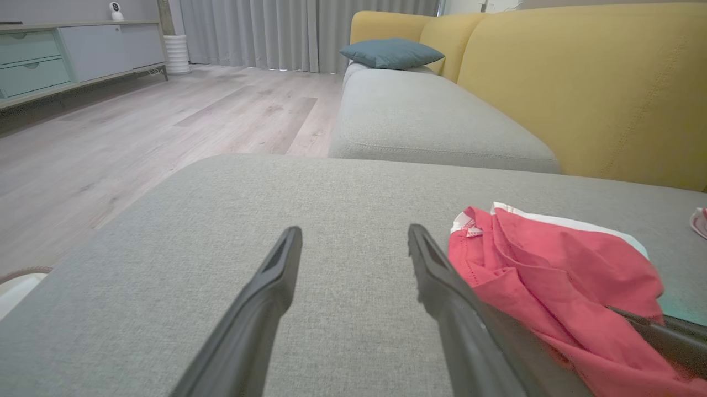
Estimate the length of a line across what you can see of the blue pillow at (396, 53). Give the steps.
Actual span ≈ 65.4 cm
Opposite edges: (340, 50), (444, 56)
Span in the image = √((444 - 340)² + (56 - 50)²) = 104 px
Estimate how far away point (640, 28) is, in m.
0.509
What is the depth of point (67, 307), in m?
0.204
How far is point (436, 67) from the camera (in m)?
1.744
